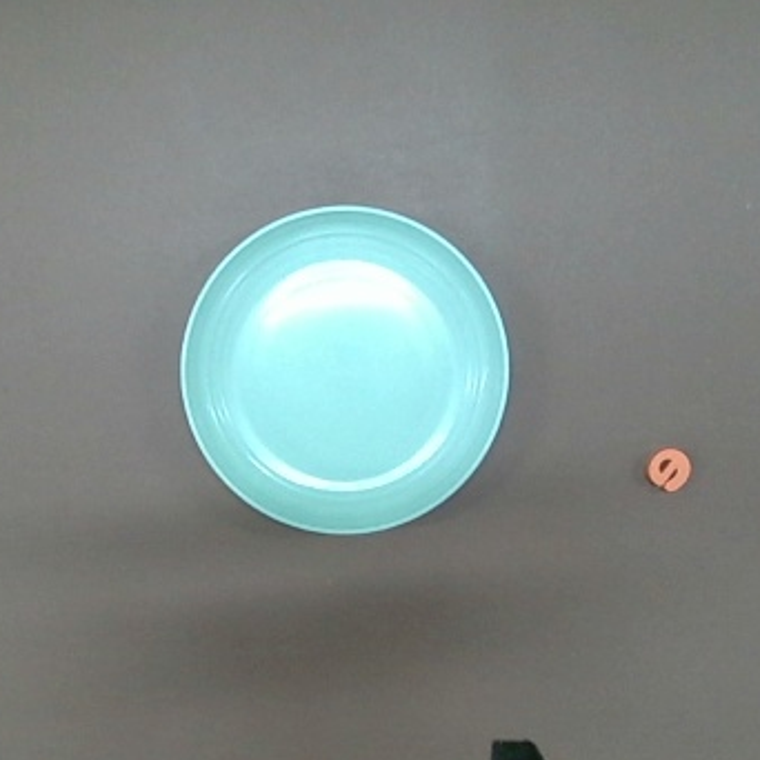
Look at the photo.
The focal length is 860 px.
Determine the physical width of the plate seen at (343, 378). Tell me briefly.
The span of the plate seen at (343, 378) from edge to edge is 196 millimeters.
